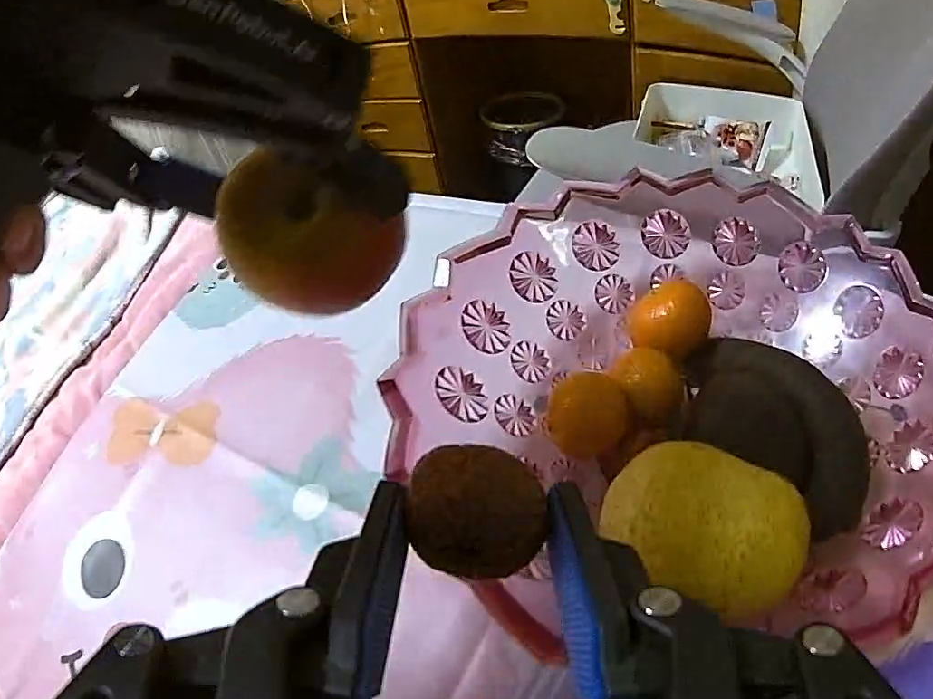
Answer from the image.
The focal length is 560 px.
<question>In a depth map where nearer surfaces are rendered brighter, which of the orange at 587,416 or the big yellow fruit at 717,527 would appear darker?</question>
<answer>the orange</answer>
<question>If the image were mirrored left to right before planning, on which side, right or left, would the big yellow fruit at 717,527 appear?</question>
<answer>left</answer>
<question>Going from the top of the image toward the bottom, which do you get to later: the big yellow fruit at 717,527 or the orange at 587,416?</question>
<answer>the big yellow fruit</answer>
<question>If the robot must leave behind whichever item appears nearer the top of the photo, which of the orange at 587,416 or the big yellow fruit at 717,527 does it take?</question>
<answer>the big yellow fruit</answer>
